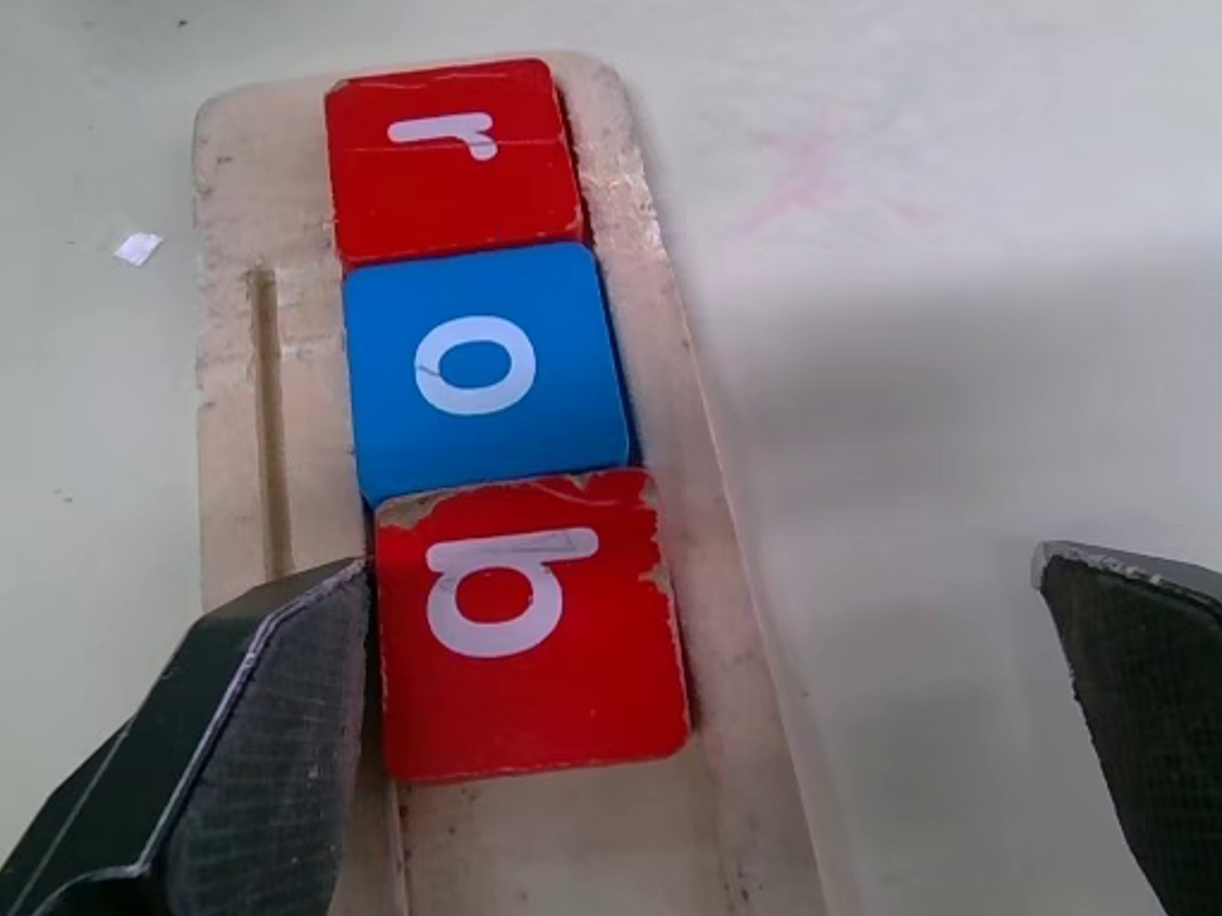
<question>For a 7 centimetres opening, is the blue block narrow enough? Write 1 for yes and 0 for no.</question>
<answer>1</answer>
